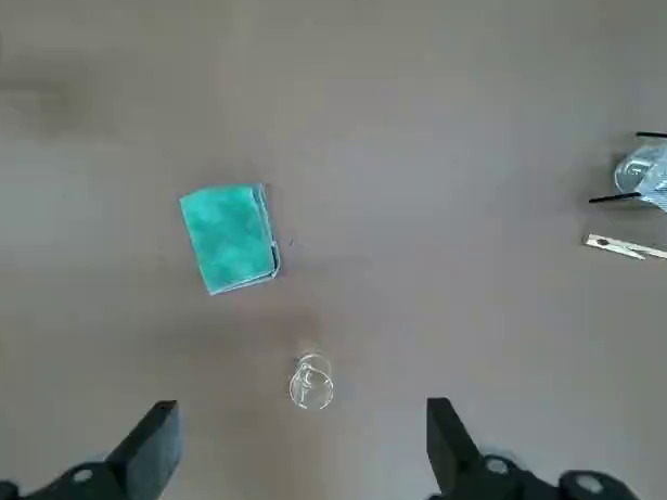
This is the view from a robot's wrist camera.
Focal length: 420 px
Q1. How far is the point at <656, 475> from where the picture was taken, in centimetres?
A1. Estimated at 65.8 centimetres.

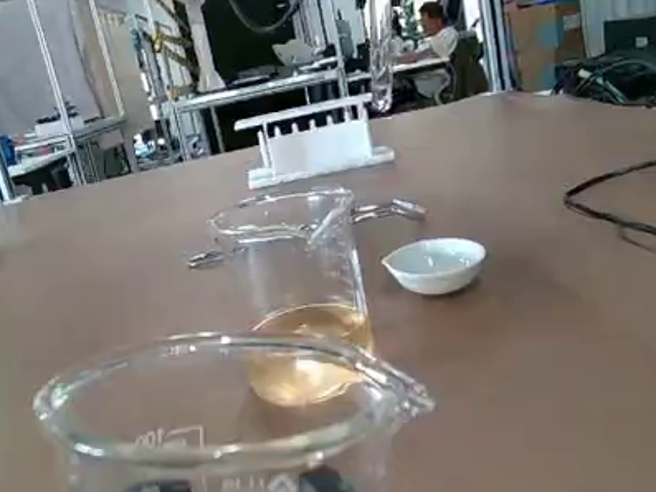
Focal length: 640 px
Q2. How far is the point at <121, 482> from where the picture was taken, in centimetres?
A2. Estimated at 11.3 centimetres.

